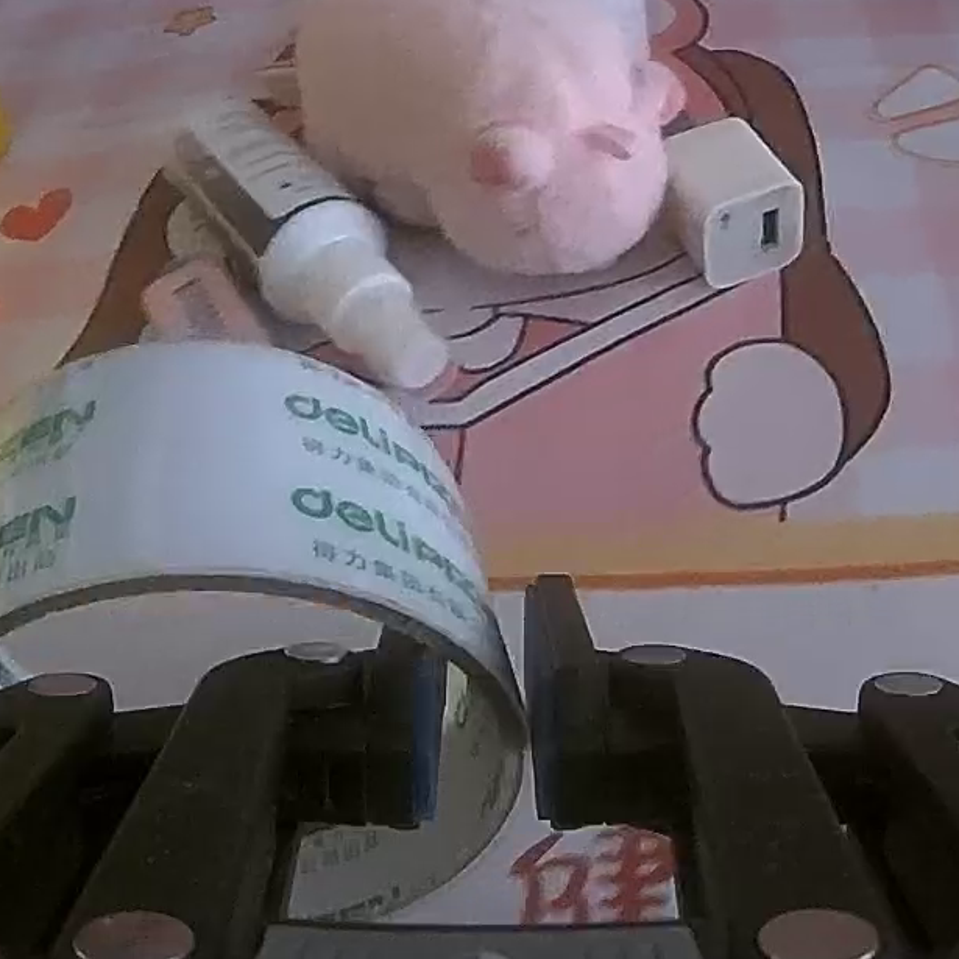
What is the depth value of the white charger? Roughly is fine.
That's 10 inches.
